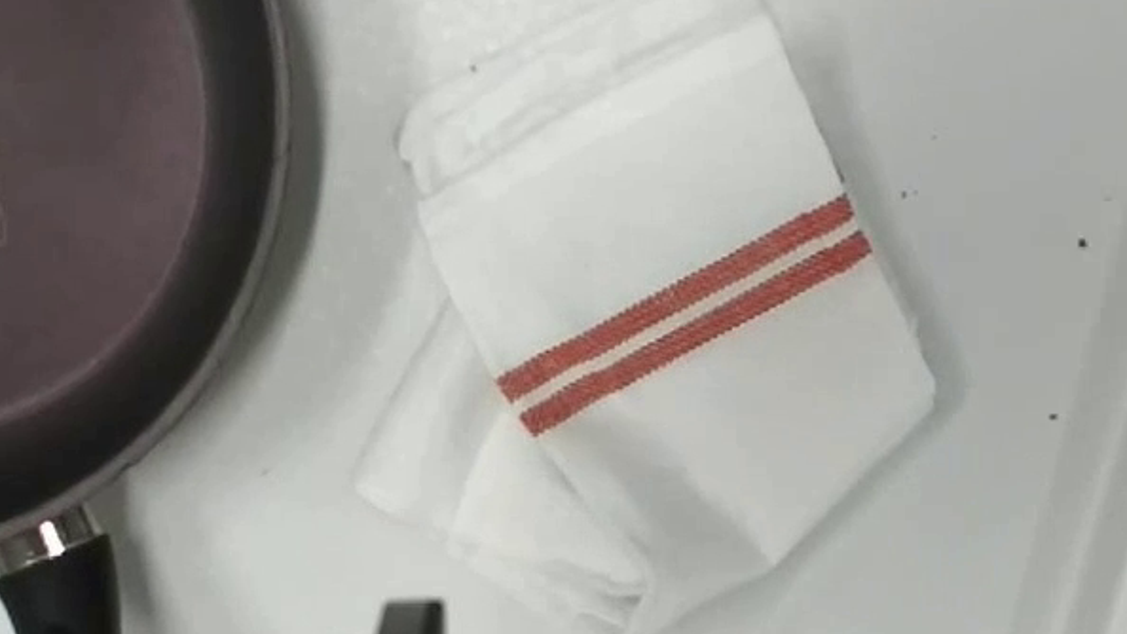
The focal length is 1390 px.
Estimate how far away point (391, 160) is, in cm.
50.7
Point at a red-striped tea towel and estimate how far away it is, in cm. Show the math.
Position in the image: (668, 382)
Endpoints: (478, 69), (721, 590)
Apparent span = √((721 - 478)² + (590 - 69)²) = 575 px
True span ≈ 20.3 cm
Distance = focal length × true span / apparent span = 1390 × 20.3 / 575 = 49.1 cm
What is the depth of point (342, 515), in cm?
52.7
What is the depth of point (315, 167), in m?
0.51
